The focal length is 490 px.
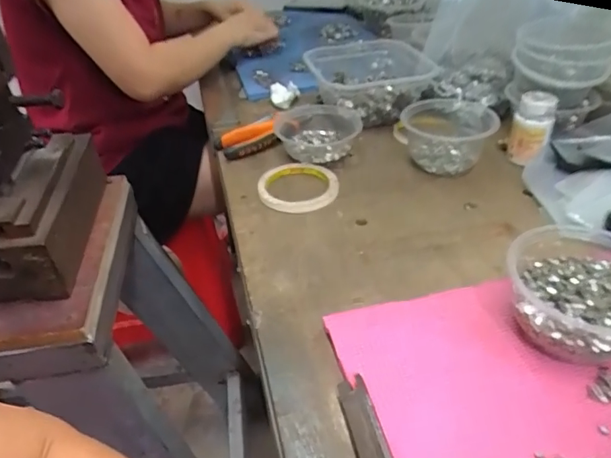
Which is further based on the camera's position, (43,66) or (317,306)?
(43,66)

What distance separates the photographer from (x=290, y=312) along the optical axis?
441 millimetres

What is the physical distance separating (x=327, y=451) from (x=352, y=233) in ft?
0.790

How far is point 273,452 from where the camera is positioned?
3.408ft

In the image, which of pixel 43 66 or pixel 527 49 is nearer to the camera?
pixel 527 49

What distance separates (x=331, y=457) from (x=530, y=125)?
45.3 cm

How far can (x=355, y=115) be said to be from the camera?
71.3 cm

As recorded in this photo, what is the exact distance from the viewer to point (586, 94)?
63.3cm

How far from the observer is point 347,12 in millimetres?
1189

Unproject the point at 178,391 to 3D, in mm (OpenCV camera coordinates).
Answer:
(-303, 388, 1161)

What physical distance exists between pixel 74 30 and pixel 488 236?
2.560ft

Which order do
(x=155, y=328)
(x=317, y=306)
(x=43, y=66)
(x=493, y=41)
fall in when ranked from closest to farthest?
(x=317, y=306) → (x=493, y=41) → (x=43, y=66) → (x=155, y=328)

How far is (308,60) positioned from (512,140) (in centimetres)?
36.5

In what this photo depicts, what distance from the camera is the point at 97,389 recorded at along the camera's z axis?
1.801 ft

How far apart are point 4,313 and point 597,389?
0.545 meters

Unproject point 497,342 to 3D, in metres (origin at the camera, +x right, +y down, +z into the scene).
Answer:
(0.153, 0.090, 0.386)

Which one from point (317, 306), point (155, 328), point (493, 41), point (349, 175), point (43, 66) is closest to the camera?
point (317, 306)

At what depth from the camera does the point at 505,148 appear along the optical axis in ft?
2.142

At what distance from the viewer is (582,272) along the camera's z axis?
38.9cm

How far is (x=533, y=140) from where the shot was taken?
0.594 metres

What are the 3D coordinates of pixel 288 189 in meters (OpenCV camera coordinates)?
(-0.020, -0.048, 0.594)

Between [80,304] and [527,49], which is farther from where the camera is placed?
[527,49]

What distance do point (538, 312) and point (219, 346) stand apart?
72.1 centimetres
